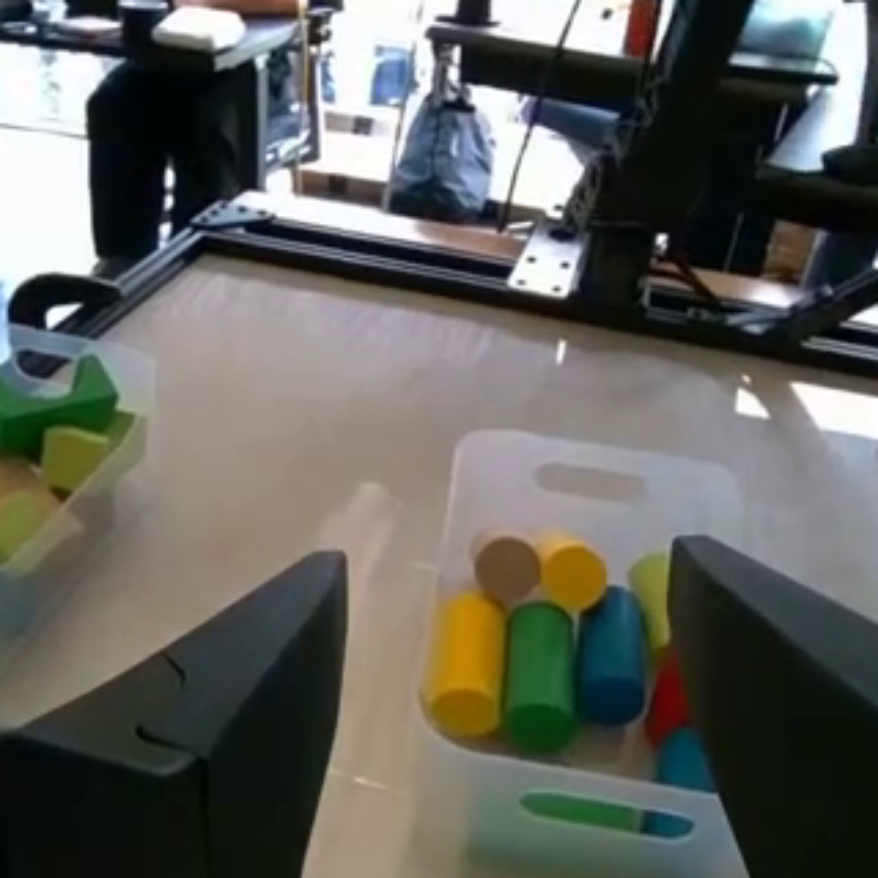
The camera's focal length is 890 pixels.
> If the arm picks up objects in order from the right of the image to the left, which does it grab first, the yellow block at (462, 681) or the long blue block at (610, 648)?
the long blue block
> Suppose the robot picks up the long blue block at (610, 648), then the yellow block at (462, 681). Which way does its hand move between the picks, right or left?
left
